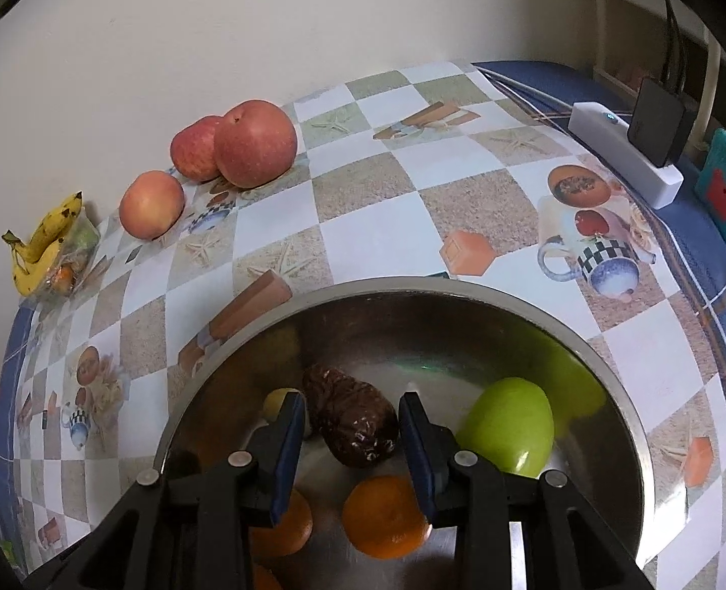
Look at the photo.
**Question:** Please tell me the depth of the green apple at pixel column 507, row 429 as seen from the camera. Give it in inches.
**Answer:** 3.5 inches or so.

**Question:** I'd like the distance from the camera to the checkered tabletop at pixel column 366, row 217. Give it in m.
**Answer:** Estimated at 0.185 meters.

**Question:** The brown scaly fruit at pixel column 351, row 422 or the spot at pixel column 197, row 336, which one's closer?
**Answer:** It looks like the brown scaly fruit at pixel column 351, row 422 is nearer.

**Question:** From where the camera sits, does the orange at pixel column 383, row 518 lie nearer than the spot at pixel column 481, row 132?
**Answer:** Yes.

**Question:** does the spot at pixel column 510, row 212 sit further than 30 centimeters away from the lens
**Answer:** No.

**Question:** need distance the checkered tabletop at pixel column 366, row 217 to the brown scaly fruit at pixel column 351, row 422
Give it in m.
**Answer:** About 0.123 meters.

